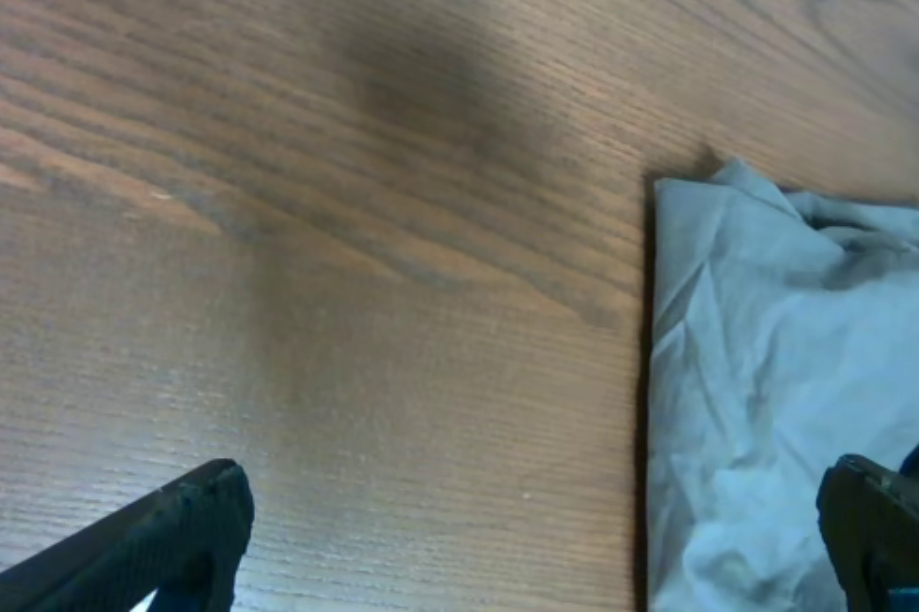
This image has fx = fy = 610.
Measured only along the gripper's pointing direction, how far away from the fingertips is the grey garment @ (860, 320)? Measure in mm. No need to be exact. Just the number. 227
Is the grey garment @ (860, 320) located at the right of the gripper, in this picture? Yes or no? yes
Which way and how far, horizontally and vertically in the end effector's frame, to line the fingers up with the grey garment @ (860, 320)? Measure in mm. 183 right; 102 down
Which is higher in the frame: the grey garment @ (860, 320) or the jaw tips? the grey garment @ (860, 320)
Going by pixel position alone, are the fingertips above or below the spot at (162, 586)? above
